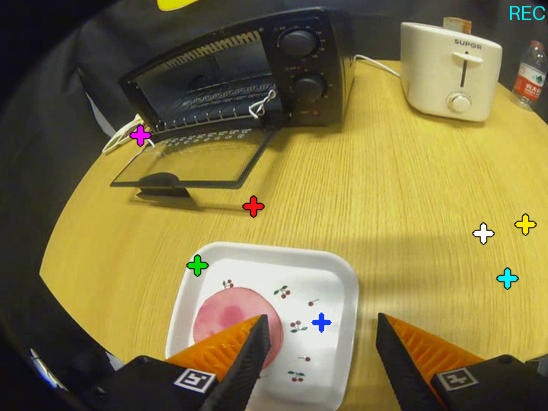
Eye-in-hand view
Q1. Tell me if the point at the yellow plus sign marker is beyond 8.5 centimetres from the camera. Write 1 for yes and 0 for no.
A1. 1

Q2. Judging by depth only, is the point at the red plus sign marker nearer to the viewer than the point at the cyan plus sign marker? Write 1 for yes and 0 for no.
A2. 0

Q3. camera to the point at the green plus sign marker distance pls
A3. Looks like 21.1 centimetres.

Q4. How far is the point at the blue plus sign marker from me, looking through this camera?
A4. 16.1 centimetres.

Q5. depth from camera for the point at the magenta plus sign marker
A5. The camera is 55.4 centimetres from the point at the magenta plus sign marker.

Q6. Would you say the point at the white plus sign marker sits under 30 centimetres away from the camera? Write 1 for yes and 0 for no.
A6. 1

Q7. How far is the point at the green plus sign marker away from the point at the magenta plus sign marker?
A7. Roughly 54.1 centimetres in a straight line.

